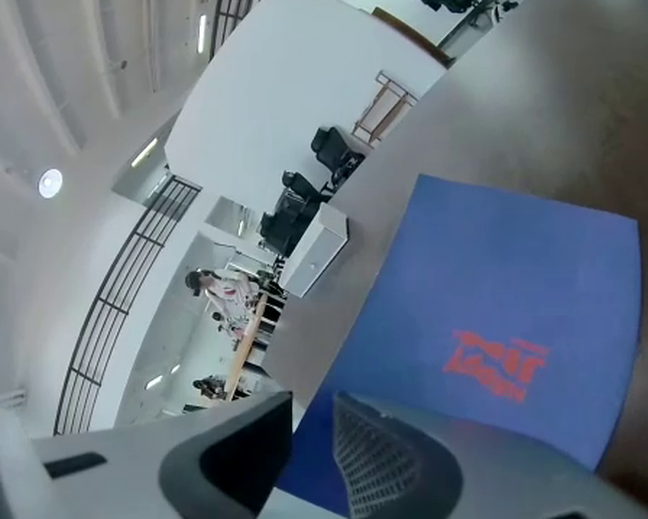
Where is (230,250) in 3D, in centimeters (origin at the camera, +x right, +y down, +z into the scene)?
(-203.6, -22.1, 455.2)

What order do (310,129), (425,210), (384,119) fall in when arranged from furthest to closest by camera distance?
1. (310,129)
2. (384,119)
3. (425,210)

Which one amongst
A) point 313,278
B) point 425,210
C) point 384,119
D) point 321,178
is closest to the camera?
point 425,210

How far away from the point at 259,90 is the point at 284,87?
35.5cm

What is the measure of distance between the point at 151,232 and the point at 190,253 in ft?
3.334

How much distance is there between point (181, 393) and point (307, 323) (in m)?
5.950

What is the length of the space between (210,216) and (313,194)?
271.9 centimetres

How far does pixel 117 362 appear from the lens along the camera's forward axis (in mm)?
2793

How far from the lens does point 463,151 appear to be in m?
0.276

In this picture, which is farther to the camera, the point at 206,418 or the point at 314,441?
the point at 314,441

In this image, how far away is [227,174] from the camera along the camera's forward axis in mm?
3849

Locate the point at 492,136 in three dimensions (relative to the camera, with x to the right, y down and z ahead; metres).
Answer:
(0.216, -0.164, 0.229)

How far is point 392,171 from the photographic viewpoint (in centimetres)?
49.5

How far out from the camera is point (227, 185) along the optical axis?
4.088 m

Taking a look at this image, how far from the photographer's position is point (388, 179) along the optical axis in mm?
492

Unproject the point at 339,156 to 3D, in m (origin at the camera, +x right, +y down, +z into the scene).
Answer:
(0.203, -1.341, 2.759)

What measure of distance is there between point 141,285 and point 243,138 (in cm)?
331.9

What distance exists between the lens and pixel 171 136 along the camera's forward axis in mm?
3358

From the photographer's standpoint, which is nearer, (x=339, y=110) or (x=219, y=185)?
(x=339, y=110)

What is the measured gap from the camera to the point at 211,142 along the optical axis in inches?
130.61

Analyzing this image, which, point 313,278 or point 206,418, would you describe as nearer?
point 206,418

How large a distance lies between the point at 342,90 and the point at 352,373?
2.954m

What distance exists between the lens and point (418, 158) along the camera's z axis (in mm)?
399
